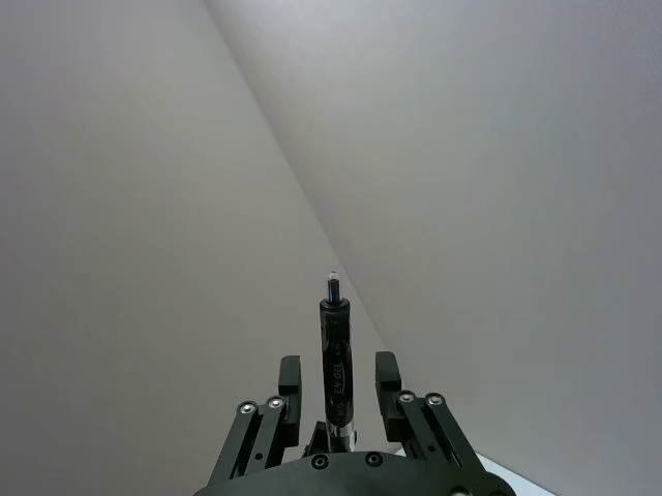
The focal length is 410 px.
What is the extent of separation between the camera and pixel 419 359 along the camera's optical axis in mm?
714

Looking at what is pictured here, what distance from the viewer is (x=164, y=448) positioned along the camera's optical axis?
0.673 meters

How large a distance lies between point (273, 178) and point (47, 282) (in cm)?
42.7

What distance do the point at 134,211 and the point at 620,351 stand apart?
706mm

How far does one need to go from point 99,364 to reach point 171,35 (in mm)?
615

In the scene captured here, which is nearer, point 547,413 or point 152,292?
point 547,413

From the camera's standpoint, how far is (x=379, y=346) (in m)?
0.840

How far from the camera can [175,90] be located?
30.15 inches

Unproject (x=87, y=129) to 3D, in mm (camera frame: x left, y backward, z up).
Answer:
(417, -697, 206)

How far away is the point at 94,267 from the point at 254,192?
1.011 feet

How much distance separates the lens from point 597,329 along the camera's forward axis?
35.0cm

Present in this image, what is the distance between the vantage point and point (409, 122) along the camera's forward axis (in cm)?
46.2

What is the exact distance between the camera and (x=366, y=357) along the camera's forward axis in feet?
2.712

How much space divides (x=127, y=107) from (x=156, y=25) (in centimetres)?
18.1

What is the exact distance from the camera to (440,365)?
2.129 ft

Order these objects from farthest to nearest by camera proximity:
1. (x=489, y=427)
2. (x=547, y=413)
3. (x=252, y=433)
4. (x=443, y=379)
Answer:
(x=443, y=379), (x=489, y=427), (x=547, y=413), (x=252, y=433)

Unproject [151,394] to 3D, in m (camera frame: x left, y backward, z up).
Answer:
(0.296, -0.677, -0.244)

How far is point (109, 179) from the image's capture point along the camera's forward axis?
2.293ft

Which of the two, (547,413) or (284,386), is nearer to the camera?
(284,386)

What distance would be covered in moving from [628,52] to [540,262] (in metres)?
0.187

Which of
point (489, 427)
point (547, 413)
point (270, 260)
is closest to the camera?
point (547, 413)

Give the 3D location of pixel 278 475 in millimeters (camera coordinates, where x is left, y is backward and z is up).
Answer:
(12, -97, -54)

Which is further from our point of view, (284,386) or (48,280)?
(48,280)
